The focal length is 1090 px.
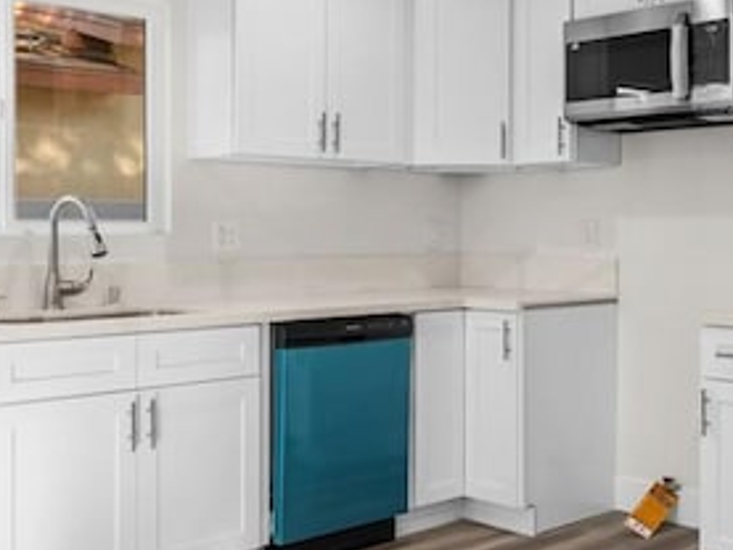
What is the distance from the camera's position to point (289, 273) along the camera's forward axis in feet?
15.1

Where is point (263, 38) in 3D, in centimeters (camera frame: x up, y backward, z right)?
(91, -418, -39)

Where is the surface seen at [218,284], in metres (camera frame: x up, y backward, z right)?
(-0.03, -4.38, -0.58)

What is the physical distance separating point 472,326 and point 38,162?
5.79 ft

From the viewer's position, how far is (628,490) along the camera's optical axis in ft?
15.1

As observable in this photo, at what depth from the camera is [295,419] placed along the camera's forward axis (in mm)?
3851

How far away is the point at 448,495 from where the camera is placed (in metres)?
4.39

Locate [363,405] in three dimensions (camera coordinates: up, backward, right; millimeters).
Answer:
(-482, -4051, -6)

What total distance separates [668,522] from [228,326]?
2011mm

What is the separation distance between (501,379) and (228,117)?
1465 millimetres

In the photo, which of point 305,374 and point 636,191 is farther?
point 636,191

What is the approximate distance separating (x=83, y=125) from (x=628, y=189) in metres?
2.24

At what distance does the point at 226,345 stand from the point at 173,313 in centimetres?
34

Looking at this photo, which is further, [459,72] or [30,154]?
[459,72]

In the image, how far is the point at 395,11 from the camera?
15.1ft

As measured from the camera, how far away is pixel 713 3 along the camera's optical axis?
381 centimetres

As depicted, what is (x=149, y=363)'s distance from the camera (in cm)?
351

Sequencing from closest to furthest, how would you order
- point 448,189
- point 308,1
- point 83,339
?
1. point 83,339
2. point 308,1
3. point 448,189

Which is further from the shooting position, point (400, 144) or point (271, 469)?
point (400, 144)

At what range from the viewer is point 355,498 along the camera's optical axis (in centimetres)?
404

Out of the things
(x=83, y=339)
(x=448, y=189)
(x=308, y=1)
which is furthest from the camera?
(x=448, y=189)

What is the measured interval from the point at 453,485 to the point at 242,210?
1407 mm

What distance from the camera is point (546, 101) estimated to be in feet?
14.8
